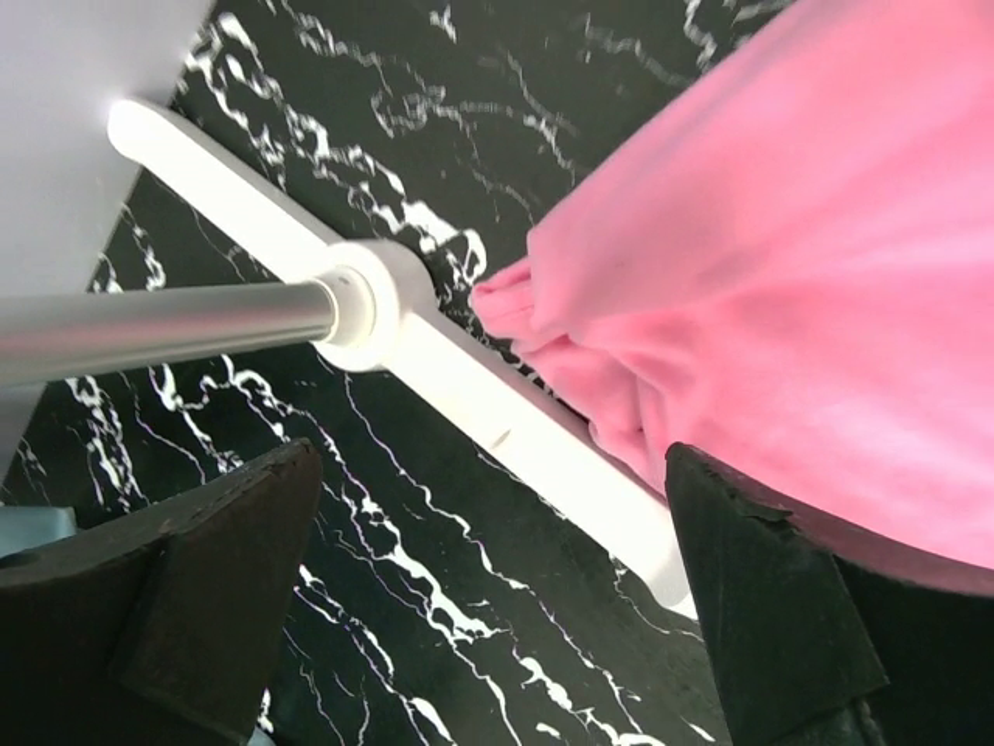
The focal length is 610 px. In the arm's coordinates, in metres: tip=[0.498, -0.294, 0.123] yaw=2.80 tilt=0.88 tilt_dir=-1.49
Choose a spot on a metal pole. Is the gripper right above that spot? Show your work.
Metal pole: at (56, 338)
Spot straight below the gripper: (586, 419)
Offset right in the picture ≈ -0.110 m
Offset up in the picture ≈ 0.027 m
Picture right, in the arm's axes = (cos(yaw), sin(yaw)) = (cos(2.80), sin(2.80)) = (-0.942, 0.335)
Picture up, in the arm's axes = (-sin(yaw), cos(yaw)) = (-0.335, -0.942)
Move = offset right · picture right + offset up · picture up = -0.110 · (-0.942, 0.335) + 0.027 · (-0.335, -0.942) = (0.095, -0.062) m
Target = tip + move = (0.498, -0.294) + (0.095, -0.062) = (0.593, -0.356) m
Distance to move = √(0.095² + (-0.062)²) = 0.113 m
Lined up (within 0.02 m)? 0.113 ≥ 0.02, so no
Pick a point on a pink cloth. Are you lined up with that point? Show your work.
Pink cloth: at (761, 291)
Spot straight below the gripper: (586, 419)
Offset right in the picture ≈ 0.057 m
Offset up in the picture ≈ 0.043 m
Picture right, in the arm's axes = (cos(yaw), sin(yaw)) = (cos(2.80), sin(2.80)) = (-0.942, 0.335)
Picture up, in the arm's axes = (-sin(yaw), cos(yaw)) = (-0.335, -0.942)
Move = offset right · picture right + offset up · picture up = 0.057 · (-0.942, 0.335) + 0.043 · (-0.335, -0.942) = (-0.068, -0.021) m
Target = tip + move = (0.498, -0.294) + (-0.068, -0.021) = (0.430, -0.315) m
Distance to move = √((-0.068)² + (-0.021)²) = 0.071 m
Lined up (within 0.02 m)? 0.071 ≥ 0.02, so no
